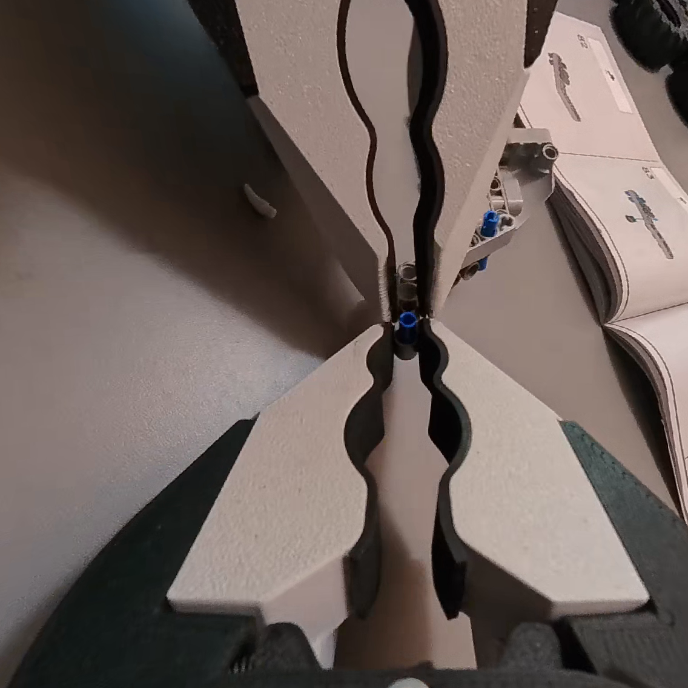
Tell me the distance from the viewpoint to the spot at pixel (404, 117). (Unit: cm)
Depth: 20.8 centimetres.

Camera-to-spot at pixel (432, 572) range (cm)?
Looks like 14.3 centimetres.

distance camera the blue pin near (406, 328)
(Unit: cm)
Approximately 13.6 centimetres.

distance camera the small grey sub-assembly near (512, 191)
(Unit: cm)
Roughly 20.0 centimetres from the viewpoint.

closest to cam between the spot at pixel (274, 465) and the spot at pixel (278, 236)?
The spot at pixel (274, 465) is in front.

